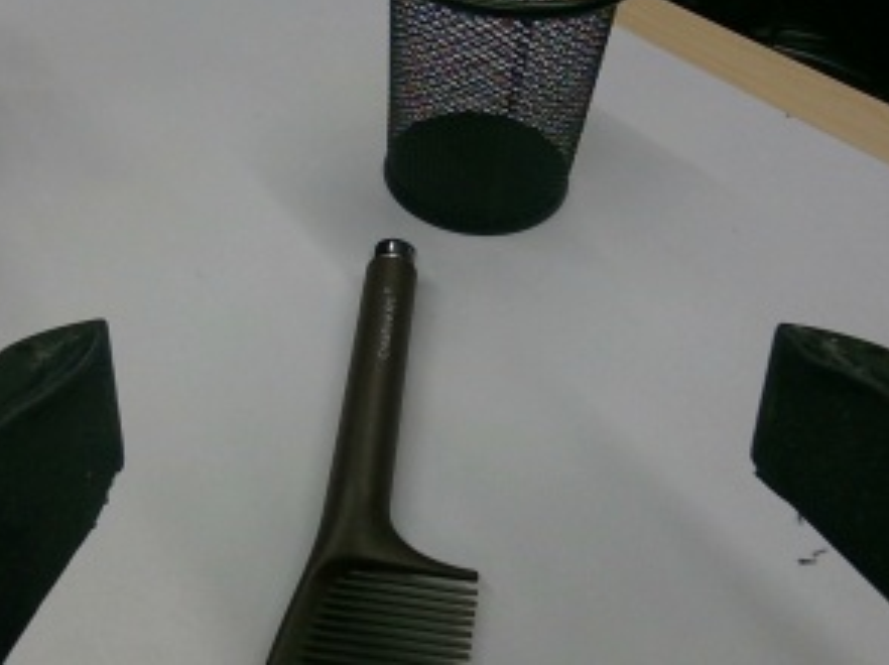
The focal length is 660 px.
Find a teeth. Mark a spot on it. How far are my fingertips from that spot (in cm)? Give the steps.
Where the fingertips would meet: pixel (431, 339), depth ≈ 11.2 cm
Teeth: pixel (391, 618), depth ≈ 16.6 cm
Ahead = object depth - fingertip depth = 16.6 - 11.2 = 5.4 cm
Right of the fingertips ≈ -0.6 cm
Down from the fingertips ≈ 7.4 cm
Distance = √(ahead² + right² + down²) = √(5.4² + (-0.6)² + 7.4²) = 9.2 cm
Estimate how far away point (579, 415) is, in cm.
21.7
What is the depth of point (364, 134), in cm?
32.1
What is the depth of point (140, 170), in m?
0.30
